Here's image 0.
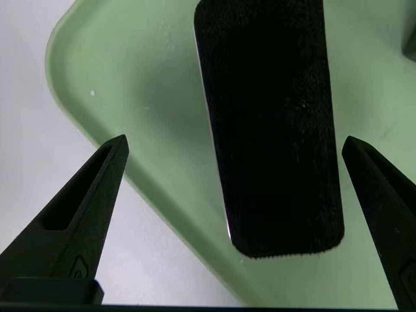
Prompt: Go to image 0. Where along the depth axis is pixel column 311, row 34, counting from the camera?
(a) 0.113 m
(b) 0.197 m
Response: (a) 0.113 m

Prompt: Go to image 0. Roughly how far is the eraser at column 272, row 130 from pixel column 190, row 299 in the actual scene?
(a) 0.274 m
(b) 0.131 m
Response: (b) 0.131 m

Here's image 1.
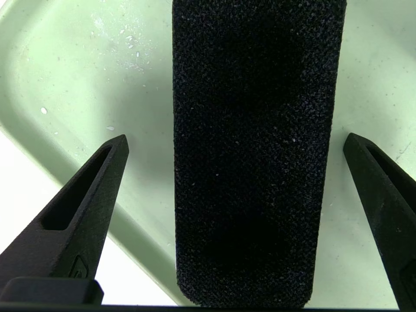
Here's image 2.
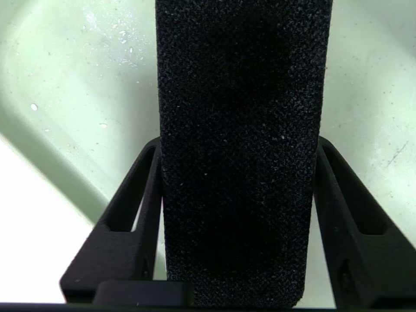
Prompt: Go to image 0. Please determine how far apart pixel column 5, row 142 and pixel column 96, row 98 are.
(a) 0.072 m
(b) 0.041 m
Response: (a) 0.072 m

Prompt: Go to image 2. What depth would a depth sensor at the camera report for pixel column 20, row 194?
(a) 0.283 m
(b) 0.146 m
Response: (b) 0.146 m

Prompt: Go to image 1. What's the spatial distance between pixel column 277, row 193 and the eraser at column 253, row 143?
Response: 0.019 m

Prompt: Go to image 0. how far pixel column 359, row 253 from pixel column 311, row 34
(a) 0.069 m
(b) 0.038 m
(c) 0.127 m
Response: (c) 0.127 m

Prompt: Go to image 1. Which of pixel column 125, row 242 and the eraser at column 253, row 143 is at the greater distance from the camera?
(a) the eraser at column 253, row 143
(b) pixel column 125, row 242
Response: (b) pixel column 125, row 242

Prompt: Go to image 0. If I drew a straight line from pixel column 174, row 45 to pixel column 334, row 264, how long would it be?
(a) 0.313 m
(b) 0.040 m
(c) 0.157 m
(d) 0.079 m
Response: (c) 0.157 m

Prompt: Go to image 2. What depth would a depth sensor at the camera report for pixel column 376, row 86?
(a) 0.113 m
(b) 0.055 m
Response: (a) 0.113 m

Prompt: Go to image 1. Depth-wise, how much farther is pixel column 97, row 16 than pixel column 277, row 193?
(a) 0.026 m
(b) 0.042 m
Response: (a) 0.026 m

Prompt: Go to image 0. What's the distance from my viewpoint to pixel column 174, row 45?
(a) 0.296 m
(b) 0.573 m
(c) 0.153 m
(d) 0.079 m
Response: (c) 0.153 m

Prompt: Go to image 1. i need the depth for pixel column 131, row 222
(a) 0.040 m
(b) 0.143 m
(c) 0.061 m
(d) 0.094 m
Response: (b) 0.143 m

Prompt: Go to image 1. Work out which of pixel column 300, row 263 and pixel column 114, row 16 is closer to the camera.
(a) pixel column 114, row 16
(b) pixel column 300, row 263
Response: (b) pixel column 300, row 263

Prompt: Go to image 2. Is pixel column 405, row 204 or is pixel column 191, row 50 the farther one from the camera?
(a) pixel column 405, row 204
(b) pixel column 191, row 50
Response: (a) pixel column 405, row 204

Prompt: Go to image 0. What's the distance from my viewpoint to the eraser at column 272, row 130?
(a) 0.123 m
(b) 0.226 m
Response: (a) 0.123 m

